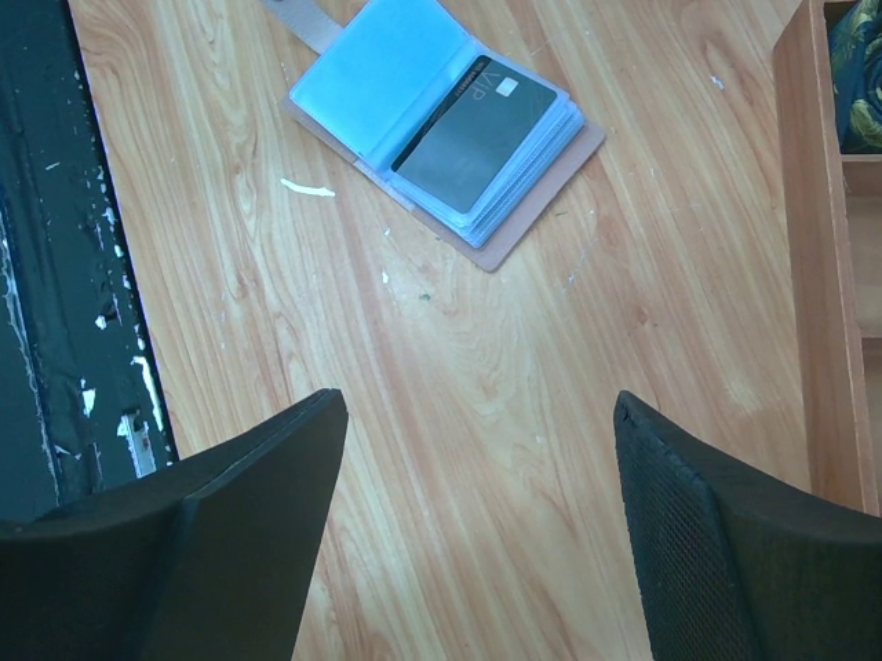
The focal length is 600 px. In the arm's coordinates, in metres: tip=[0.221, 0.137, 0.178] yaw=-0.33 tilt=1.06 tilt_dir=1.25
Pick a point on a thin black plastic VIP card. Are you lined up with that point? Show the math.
Thin black plastic VIP card: pixel (466, 141)
Going straight down, the gripper lands at: (492, 425)
Gap right in the image ~ -0.014 m
Gap up in the image ~ 0.151 m
Image right, in the arm's axes = (cos(yaw), sin(yaw)) = (cos(-0.33), sin(-0.33)) = (0.946, -0.324)
Image up, in the arm's axes = (-sin(yaw), cos(yaw)) = (0.324, 0.946)
Move = gap right * image right + gap up * image up = -0.014 * (0.946, -0.324) + 0.151 * (0.324, 0.946) = (0.036, 0.147) m
New position = tip + move = (0.221, 0.137) + (0.036, 0.147) = (0.257, 0.284) m
Distance to move = sqrt(0.036**2 + 0.147**2) = 0.151 m
Lined up (within 0.02 m)? 0.151 >= 0.02, so no
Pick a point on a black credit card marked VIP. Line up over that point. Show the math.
Black credit card marked VIP: pixel (483, 61)
Going straight down, the gripper lands at: (492, 425)
Gap right in the image ~ -0.005 m
Gap up in the image ~ 0.200 m
Image right, in the arm's axes = (cos(yaw), sin(yaw)) = (cos(-0.33), sin(-0.33)) = (0.946, -0.324)
Image up, in the arm's axes = (-sin(yaw), cos(yaw)) = (0.324, 0.946)
Move = gap right * image right + gap up * image up = -0.005 * (0.946, -0.324) + 0.200 * (0.324, 0.946) = (0.060, 0.191) m
New position = tip + move = (0.221, 0.137) + (0.060, 0.191) = (0.281, 0.328) m
Distance to move = sqrt(0.060**2 + 0.191**2) = 0.200 m
Lined up already (within 0.02 m)? 0.200 >= 0.02, so no
